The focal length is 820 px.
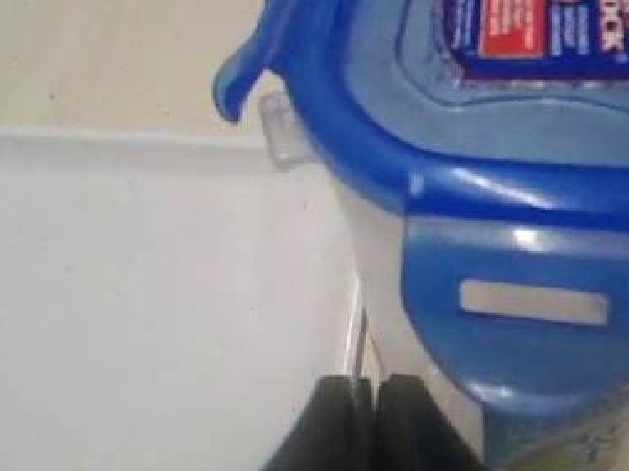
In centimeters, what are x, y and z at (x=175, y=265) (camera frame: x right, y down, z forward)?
(-5.3, 1.2, 32.4)

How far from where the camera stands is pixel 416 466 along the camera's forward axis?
0.087 m

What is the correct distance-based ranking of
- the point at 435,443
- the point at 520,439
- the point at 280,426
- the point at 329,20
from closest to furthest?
1. the point at 435,443
2. the point at 329,20
3. the point at 520,439
4. the point at 280,426

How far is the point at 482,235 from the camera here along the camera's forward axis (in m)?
0.103

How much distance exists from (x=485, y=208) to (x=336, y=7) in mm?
46

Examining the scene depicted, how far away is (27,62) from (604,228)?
364 mm

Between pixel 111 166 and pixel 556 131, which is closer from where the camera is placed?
pixel 556 131

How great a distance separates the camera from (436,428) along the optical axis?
9.6cm

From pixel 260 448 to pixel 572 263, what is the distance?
0.194 m

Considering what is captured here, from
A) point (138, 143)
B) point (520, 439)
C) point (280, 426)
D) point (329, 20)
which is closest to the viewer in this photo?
point (329, 20)

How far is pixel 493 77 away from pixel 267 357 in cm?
19.6

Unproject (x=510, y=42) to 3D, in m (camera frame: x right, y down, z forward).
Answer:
(0.028, -0.028, 0.117)

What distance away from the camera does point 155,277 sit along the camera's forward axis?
12.67 inches

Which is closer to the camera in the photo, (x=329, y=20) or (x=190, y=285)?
(x=329, y=20)

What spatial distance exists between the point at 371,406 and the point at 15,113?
32.9 centimetres

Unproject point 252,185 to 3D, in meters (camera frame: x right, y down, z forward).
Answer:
(-0.025, -0.021, 0.342)

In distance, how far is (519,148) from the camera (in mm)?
105

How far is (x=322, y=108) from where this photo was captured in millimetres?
117

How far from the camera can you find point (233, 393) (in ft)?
0.947

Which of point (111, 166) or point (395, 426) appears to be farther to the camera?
point (111, 166)

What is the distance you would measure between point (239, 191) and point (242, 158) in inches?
0.60

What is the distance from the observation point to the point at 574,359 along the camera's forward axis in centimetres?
10.5

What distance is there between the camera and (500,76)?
11.4 centimetres
